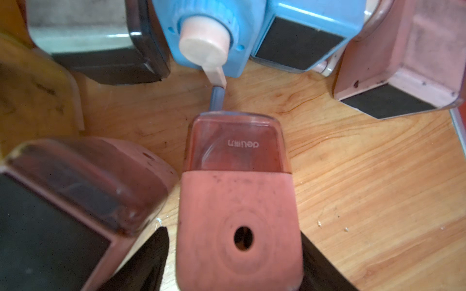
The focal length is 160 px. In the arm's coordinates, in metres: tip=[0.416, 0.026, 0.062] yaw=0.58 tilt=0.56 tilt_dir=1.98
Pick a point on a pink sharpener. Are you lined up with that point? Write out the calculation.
Pink sharpener: at (237, 191)
Where the gripper would land: (229, 235)
Error right in the picture ≈ 0.000 m
Error up in the picture ≈ 0.029 m
Picture right, in the arm's axes = (cos(yaw), sin(yaw)) = (cos(0.58), sin(0.58)) = (0.836, 0.548)
Picture up, in the arm's axes = (-sin(yaw), cos(yaw)) = (-0.548, 0.836)
Move = error right · picture right + error up · picture up = 0.000 · (0.836, 0.548) + 0.029 · (-0.548, 0.836) = (-0.016, 0.024) m
Target = tip + move = (0.416, 0.026) + (-0.016, 0.024) = (0.400, 0.050) m
Length of the move = √((-0.016)² + 0.024²) = 0.029 m
Lined up (within 0.02 m)? 0.029 ≥ 0.02, so no
